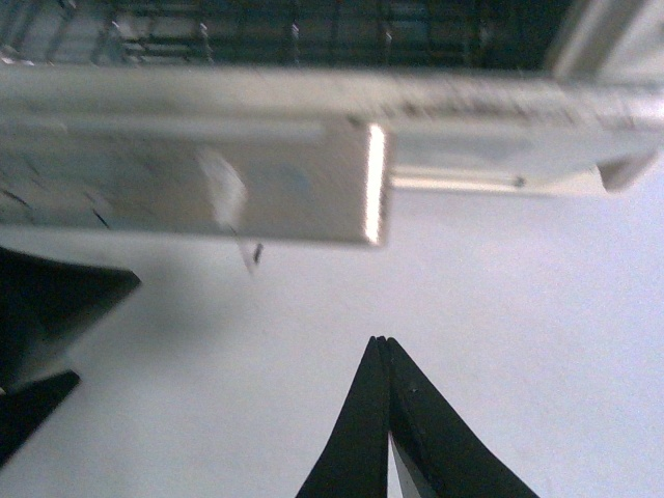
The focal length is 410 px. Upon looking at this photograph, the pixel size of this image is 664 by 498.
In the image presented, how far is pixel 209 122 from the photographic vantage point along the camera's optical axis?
91 millimetres

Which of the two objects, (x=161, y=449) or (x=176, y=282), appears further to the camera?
(x=176, y=282)

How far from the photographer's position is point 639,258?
0.252 meters

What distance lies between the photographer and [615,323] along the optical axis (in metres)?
0.236

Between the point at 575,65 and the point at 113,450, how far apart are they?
284 mm

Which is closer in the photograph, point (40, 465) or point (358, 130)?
point (358, 130)

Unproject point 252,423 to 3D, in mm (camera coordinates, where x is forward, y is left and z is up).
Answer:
(222, 43, -92)

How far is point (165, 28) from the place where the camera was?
0.284 metres

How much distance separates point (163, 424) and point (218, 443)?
33 millimetres

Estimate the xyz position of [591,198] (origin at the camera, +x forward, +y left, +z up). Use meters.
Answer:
(0.270, -0.171, 0.036)

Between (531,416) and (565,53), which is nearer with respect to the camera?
(565,53)

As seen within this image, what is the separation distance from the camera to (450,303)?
244 mm

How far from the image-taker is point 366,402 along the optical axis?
7.6cm

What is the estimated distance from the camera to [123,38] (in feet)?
0.914

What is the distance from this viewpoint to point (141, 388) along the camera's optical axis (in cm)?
23.3

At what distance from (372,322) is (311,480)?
18.3cm

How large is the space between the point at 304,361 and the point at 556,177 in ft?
0.562

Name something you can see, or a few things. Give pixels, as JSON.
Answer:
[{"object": "wire rack", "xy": [259, 26]}]
